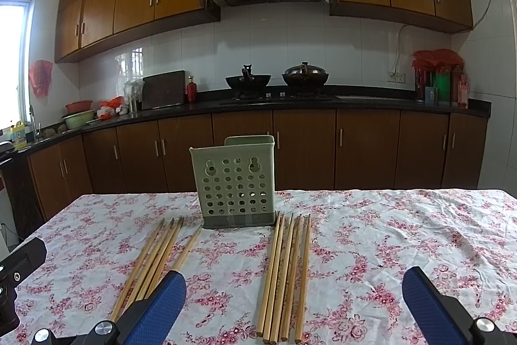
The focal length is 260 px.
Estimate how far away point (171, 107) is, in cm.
182.7
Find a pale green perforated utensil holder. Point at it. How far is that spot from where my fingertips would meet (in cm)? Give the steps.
Where the fingertips would meet: pixel (297, 268), depth ~ 12.9 cm
Pale green perforated utensil holder: pixel (234, 185), depth ~ 41.2 cm
Forward = object depth - fingertip depth = 41.2 - 12.9 = 28.3 cm
Right of the fingertips ~ -9.8 cm
Down from the fingertips ~ -5.4 cm
Total distance = sqrt(forward**2 + right**2 + down**2) = sqrt(28.3**2 + (-9.8)**2 + (-5.4)**2) = 30.4 cm
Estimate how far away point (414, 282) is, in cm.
10.0
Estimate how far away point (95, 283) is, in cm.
28.0
